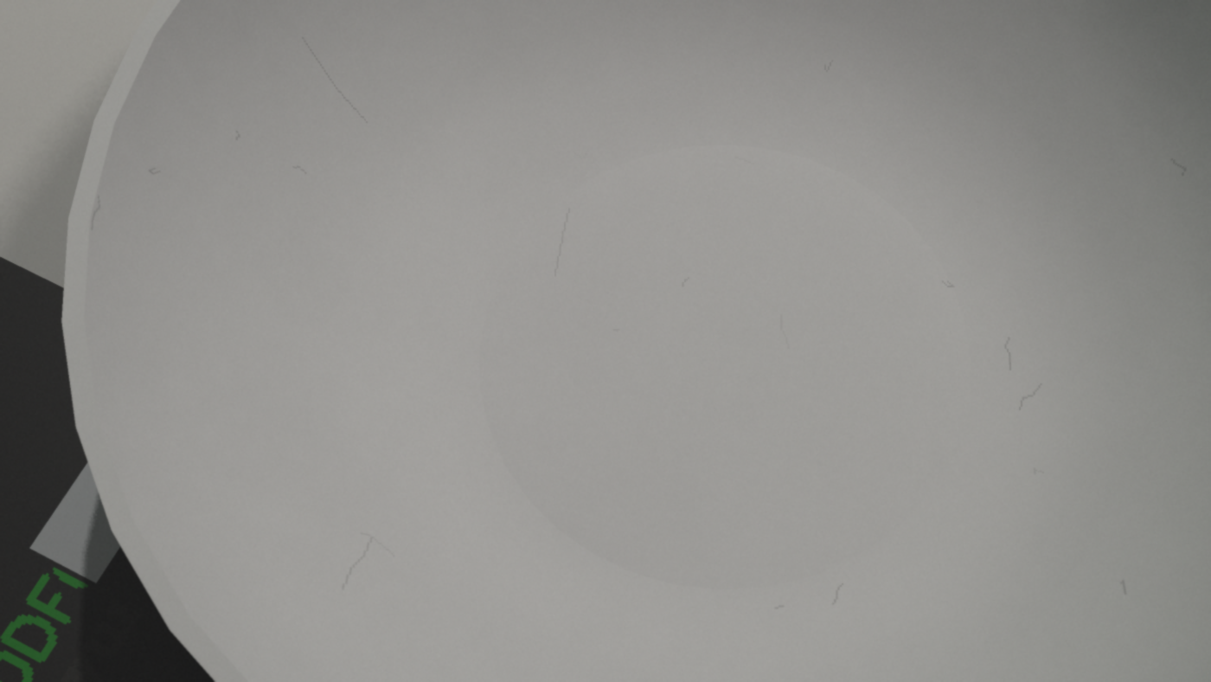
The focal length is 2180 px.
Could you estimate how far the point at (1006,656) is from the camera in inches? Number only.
11.9
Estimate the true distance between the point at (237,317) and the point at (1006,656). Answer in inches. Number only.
4.8
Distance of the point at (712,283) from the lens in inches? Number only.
13.4
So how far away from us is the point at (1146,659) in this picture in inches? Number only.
11.4
